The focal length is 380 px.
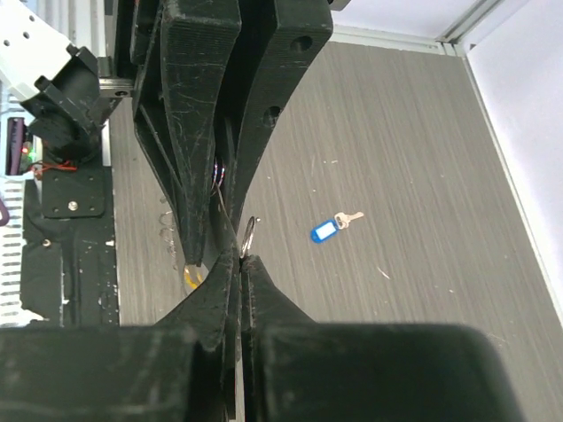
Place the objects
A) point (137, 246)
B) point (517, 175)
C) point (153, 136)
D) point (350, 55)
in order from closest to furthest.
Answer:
point (153, 136) → point (137, 246) → point (350, 55) → point (517, 175)

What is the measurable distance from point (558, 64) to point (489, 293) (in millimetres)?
420

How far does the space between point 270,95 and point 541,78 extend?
30.78 inches

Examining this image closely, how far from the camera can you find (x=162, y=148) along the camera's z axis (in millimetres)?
170

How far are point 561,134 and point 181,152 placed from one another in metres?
0.775

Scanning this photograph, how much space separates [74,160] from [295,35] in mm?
411

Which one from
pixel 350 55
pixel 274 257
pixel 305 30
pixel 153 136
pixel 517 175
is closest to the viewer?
pixel 305 30

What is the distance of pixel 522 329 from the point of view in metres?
0.648

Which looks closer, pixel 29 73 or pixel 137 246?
pixel 29 73

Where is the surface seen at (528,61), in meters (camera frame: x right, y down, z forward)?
(0.460, -0.279, 0.754)

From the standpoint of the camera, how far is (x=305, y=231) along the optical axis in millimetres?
556

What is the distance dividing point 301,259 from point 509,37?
631 millimetres

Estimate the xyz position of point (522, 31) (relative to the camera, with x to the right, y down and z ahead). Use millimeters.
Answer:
(453, -339, 762)

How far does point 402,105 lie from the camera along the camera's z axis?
0.719 metres

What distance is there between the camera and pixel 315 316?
0.518 m

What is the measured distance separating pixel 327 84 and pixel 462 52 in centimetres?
38.5

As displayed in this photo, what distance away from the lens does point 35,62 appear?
12.81 inches

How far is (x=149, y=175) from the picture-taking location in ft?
1.622

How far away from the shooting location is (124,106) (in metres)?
0.513

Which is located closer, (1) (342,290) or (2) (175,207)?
(2) (175,207)

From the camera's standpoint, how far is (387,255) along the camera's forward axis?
0.595 meters

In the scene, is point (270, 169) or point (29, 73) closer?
point (29, 73)

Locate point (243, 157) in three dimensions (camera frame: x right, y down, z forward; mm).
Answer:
(-16, -23, 162)
